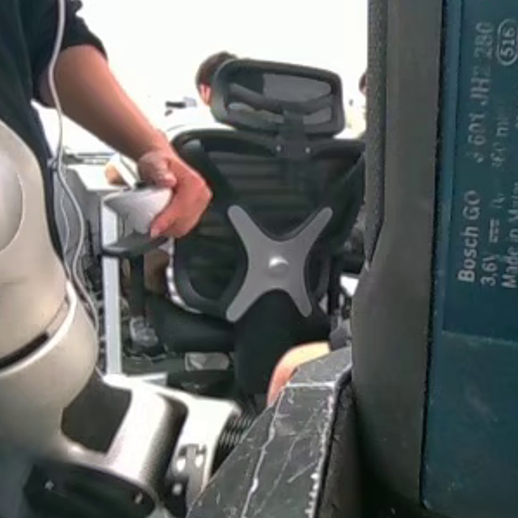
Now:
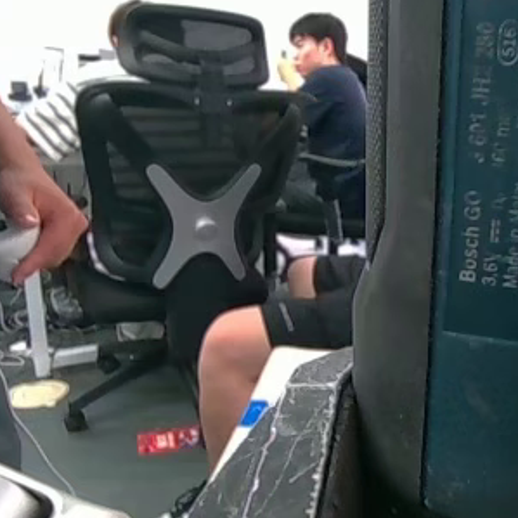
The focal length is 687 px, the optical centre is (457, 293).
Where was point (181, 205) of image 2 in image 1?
[256, 243]
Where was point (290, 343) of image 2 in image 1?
hidden
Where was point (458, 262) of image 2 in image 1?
moved
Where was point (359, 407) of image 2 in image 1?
on the gripper
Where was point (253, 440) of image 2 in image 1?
on the gripper
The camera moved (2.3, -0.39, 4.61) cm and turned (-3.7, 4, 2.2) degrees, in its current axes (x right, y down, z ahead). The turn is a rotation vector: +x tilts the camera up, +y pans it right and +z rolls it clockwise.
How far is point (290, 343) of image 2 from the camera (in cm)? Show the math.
In image 1: hidden, so can't triangulate
Depth ≈ 122.8 cm
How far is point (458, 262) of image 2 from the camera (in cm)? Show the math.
In image 1: it moved, so can't triangulate
Depth ≈ 6.4 cm
